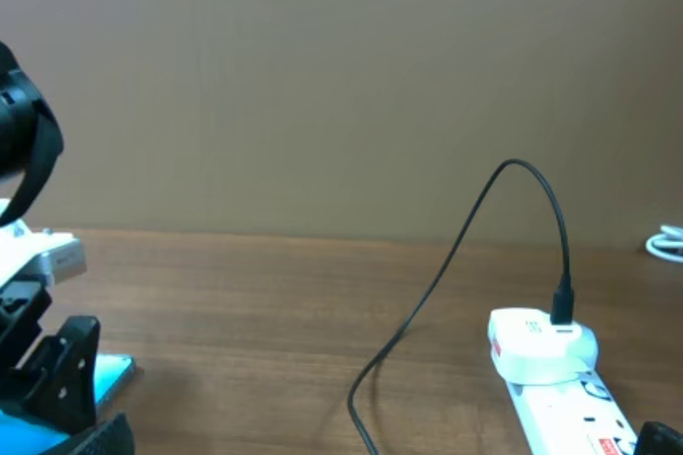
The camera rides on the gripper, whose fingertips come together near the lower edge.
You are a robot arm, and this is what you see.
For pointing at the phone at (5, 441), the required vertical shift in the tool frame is down.
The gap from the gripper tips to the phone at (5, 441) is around 0.34 m.
